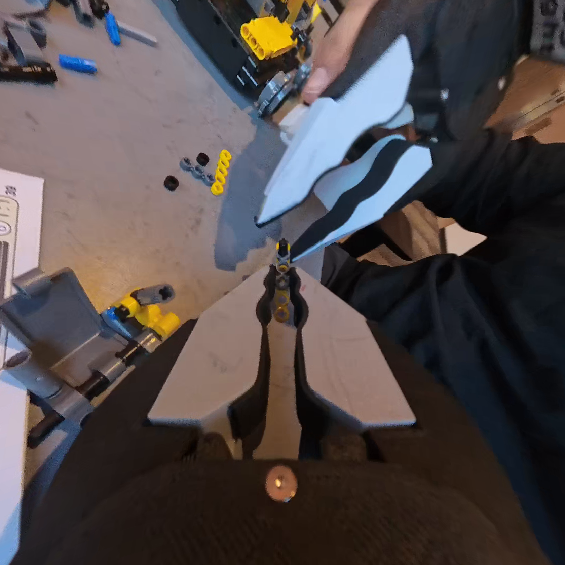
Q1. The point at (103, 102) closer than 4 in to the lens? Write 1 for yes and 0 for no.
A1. 0

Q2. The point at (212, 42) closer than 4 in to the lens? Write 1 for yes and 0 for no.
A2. 0

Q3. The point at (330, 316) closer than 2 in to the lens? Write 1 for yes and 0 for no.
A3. 0

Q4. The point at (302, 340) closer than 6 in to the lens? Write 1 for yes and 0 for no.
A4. 1

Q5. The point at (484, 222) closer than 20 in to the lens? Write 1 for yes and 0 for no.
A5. 1

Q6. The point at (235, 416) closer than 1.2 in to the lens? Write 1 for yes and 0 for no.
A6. 0

